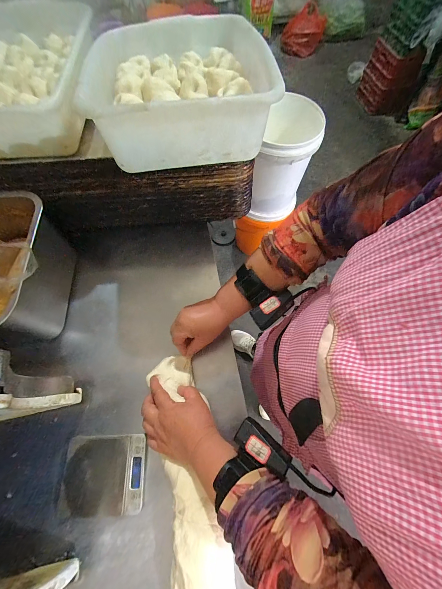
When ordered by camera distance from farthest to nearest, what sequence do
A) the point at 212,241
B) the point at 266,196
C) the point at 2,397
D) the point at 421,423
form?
the point at 212,241
the point at 266,196
the point at 2,397
the point at 421,423

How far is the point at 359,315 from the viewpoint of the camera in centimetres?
19.7

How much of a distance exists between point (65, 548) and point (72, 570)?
51 millimetres

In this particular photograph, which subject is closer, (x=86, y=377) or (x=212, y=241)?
(x=86, y=377)

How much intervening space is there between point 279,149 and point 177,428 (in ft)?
2.881

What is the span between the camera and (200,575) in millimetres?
292

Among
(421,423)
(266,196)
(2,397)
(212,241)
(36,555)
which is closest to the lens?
(421,423)

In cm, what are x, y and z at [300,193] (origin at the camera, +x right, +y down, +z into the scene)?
(61.7, -78.6, 180.6)

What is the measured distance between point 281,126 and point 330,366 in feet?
3.609

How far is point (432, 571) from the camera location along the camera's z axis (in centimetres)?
13.0

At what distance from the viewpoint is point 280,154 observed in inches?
32.40

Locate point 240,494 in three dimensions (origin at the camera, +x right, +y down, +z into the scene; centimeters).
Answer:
(2.1, 21.5, 25.1)

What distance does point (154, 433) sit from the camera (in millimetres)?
357

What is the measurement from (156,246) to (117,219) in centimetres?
10.8

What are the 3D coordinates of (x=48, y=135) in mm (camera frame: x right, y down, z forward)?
(-280, -260, 380)

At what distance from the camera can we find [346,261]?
0.805 feet

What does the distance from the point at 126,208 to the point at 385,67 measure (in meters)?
2.559

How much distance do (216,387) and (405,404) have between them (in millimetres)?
334

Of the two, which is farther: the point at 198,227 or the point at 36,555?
the point at 198,227

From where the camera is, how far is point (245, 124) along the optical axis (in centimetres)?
31.0

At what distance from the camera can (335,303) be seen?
0.762ft

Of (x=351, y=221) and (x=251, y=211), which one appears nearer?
(x=351, y=221)

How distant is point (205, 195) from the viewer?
0.479m
